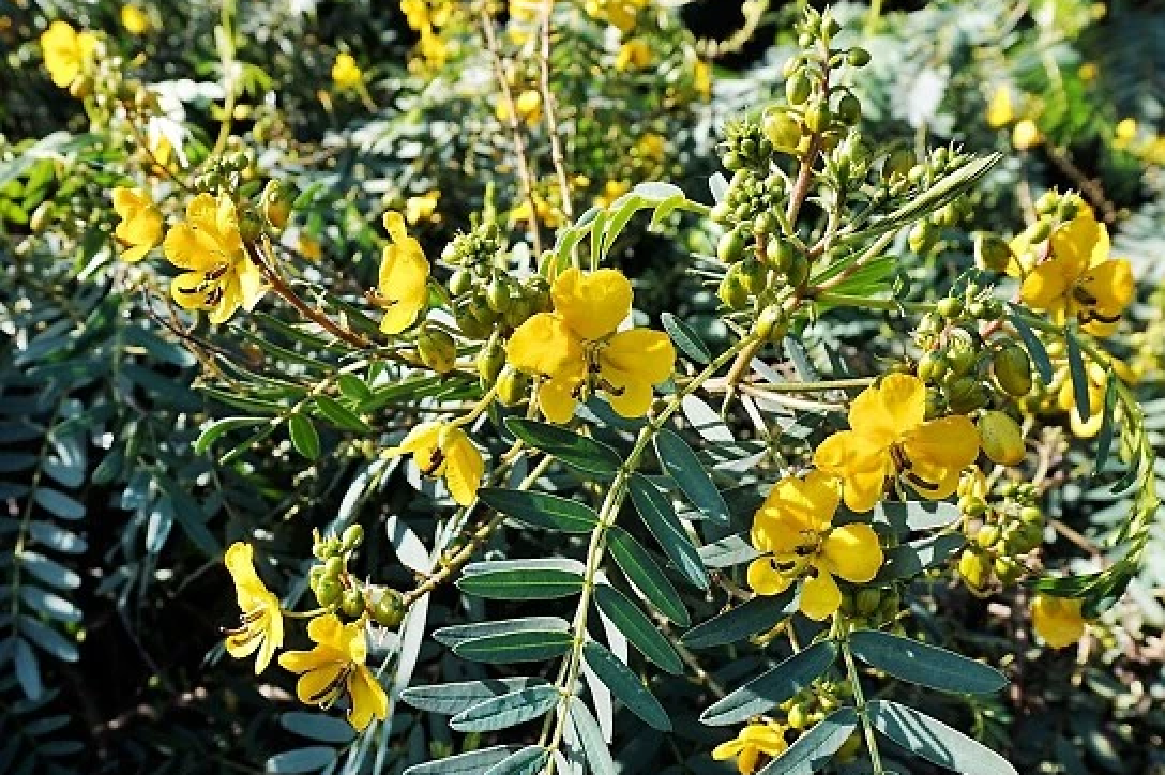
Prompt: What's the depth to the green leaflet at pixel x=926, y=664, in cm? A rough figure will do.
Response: 39 centimetres.

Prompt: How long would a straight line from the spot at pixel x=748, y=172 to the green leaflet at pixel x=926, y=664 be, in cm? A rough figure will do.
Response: Just about 11 centimetres.

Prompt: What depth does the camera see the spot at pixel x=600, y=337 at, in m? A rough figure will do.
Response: Approximately 0.38 metres.

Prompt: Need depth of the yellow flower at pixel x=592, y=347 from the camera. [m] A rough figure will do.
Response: Estimated at 0.38 metres.

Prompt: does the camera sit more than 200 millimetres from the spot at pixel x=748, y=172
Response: yep

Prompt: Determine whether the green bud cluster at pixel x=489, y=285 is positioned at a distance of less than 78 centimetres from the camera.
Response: yep

